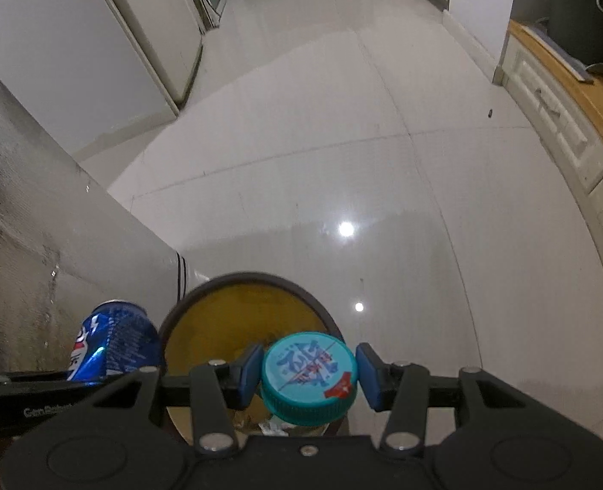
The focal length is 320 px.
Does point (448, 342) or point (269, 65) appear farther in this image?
point (269, 65)

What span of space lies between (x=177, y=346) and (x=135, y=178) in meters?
0.71

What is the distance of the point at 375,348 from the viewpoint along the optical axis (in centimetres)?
56.5

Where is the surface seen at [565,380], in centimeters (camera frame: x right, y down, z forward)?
(54.9, 26.7, 44.4)

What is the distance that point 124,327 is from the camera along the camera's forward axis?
0.21 metres

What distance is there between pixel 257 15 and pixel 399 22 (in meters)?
0.71

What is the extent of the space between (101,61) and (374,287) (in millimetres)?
1005

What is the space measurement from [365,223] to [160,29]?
36.52 inches

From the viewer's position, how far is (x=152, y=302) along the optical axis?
1.808 ft

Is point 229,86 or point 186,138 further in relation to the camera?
point 229,86

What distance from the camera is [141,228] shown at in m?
0.56

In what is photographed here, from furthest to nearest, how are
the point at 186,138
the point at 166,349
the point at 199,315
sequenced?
the point at 186,138, the point at 199,315, the point at 166,349

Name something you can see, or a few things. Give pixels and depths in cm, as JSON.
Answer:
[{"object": "teal plastic lid", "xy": [307, 371], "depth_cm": 11.7}]

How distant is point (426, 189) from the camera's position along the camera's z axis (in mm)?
692

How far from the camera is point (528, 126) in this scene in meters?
0.72

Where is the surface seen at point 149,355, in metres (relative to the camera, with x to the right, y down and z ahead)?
(-0.122, 0.085, 0.221)

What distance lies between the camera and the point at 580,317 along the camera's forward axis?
1.602 feet

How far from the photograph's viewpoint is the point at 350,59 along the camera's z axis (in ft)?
3.17
